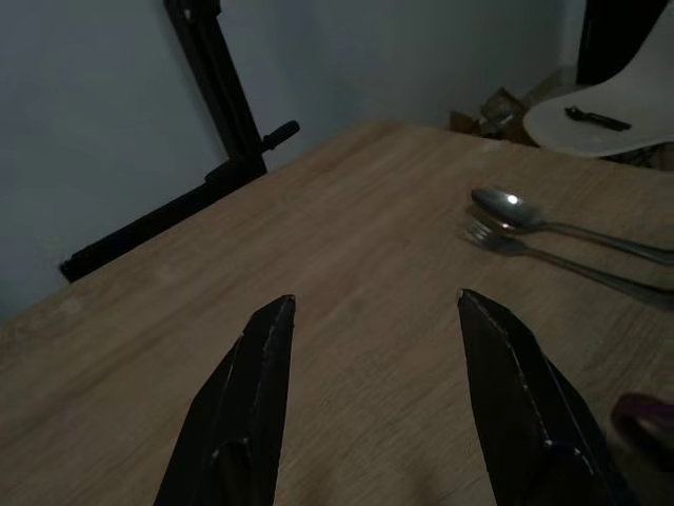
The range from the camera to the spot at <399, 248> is 14.6 inches.
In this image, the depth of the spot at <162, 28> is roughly 33.7 inches.
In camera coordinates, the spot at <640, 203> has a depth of 13.8 inches.
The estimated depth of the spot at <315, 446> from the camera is 9.6 inches.
